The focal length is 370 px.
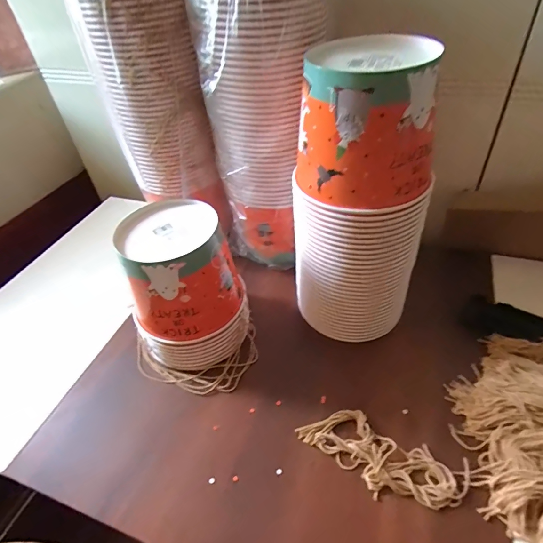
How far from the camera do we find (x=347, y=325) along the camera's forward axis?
543 millimetres

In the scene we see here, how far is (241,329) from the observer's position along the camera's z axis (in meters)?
0.54

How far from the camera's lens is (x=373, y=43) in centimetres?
39.2

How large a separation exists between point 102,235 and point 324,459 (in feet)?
2.19

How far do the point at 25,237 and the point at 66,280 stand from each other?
0.23 meters

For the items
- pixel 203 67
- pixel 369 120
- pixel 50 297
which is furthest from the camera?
pixel 50 297

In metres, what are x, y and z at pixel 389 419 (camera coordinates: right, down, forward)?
(0.147, 0.184, 0.462)

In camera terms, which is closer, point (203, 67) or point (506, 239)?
point (203, 67)

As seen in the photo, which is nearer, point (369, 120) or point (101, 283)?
point (369, 120)

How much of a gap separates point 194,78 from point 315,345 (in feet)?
1.40

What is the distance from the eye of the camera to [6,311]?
28.43 inches

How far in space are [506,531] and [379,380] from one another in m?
0.19

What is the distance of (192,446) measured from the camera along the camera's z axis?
45.8 cm

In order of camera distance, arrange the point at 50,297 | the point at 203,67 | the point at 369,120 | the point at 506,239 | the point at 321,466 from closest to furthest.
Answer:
the point at 369,120
the point at 321,466
the point at 203,67
the point at 506,239
the point at 50,297

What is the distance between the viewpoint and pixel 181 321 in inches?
18.76

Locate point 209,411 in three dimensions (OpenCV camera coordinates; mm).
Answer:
(-81, 184, 487)

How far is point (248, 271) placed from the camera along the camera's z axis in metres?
0.66

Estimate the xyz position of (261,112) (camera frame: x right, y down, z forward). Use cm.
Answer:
(-1.3, -20.5, 48.1)

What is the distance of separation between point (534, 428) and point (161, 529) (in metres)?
0.43

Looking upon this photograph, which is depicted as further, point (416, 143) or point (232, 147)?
point (232, 147)

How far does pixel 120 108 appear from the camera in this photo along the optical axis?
22.75 inches

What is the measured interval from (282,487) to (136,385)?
0.24m

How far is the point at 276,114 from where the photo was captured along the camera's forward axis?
48.8cm
